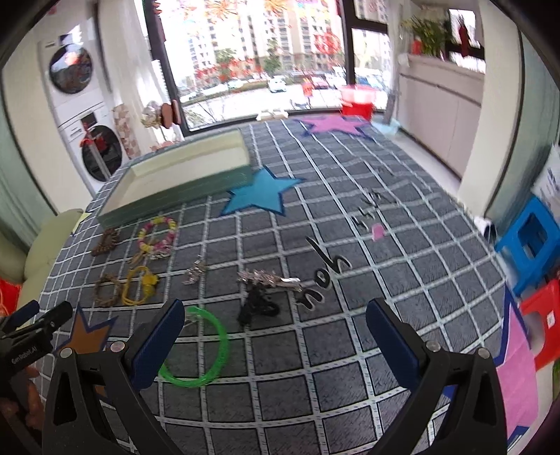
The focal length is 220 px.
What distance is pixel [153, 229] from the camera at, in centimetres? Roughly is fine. I'd estimate 28 centimetres.
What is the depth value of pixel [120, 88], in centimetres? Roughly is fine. Close to 125 centimetres.
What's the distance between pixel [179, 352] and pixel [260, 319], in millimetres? I'd say 82 millimetres.
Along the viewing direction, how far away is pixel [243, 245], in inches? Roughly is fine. Pixel [243, 245] sits about 9 inches away.
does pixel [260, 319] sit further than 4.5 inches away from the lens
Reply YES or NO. YES
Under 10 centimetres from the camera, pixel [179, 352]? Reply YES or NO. NO
